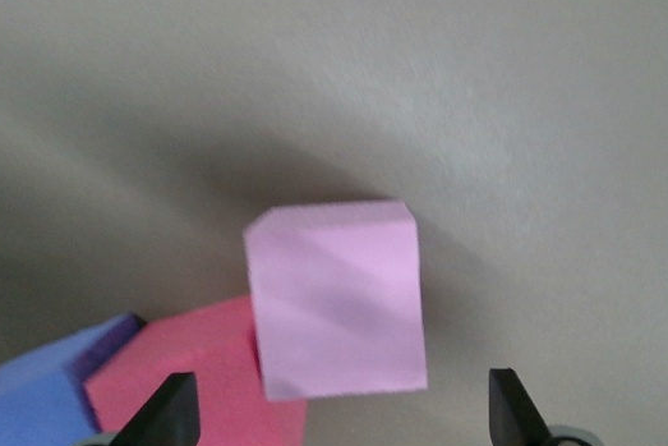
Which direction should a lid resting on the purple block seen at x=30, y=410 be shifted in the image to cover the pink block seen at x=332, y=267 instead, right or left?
Right
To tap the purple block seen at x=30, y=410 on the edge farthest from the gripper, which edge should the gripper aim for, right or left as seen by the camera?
Left
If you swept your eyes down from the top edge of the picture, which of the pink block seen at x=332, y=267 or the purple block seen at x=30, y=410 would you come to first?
The pink block
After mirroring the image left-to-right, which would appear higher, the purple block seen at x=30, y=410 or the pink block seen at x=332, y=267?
The pink block
